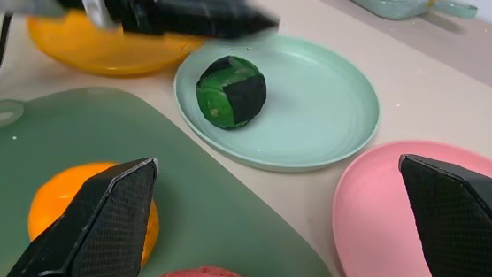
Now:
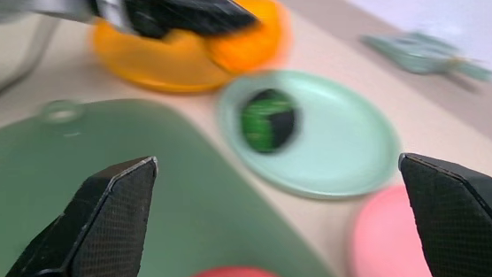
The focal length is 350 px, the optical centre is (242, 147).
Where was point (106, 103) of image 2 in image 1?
[51, 98]
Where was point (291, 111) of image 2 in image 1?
[257, 78]
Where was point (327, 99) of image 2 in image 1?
[298, 60]
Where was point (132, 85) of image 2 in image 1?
[79, 73]
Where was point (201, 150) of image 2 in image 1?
[161, 136]
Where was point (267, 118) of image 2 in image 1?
[231, 89]
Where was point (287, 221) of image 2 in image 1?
[262, 201]
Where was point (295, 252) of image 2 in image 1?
[274, 235]
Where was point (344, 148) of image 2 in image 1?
[320, 111]
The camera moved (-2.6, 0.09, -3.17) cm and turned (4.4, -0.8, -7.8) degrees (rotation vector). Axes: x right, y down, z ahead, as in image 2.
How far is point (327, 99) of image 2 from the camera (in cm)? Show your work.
In image 1: (298, 60)
Lens distortion: small
Without the rotation = (298, 60) rotated by (-4.4, 0.8, 7.8) degrees = (311, 96)
Shift in x = 311 - 327 = -16 px
Pixels from centre = 311 - 242 = 69 px
Depth = (focal length · move right - pixels from centre · move ahead) / shift = (350 · (-2.6) - 69 · (-3.17)) / (-16) = (-910 - (-218.73)) / (-16) = -691.27 / (-16) = 43.2 cm
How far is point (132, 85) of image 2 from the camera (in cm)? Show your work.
In image 1: (79, 73)
Lens distortion: small
Without the rotation = (79, 73) rotated by (-4.4, 0.8, 7.8) degrees = (97, 80)
Shift in x = 97 - 132 = -35 px
Pixels from centre = 97 - 242 = -145 px
Depth = (focal length · move right - pixels from centre · move ahead) / shift = (350 · (-2.6) - (-145) · (-3.17)) / (-35) = (-910 - 459.65) / (-35) = -1369.65 / (-35) = 39.1 cm
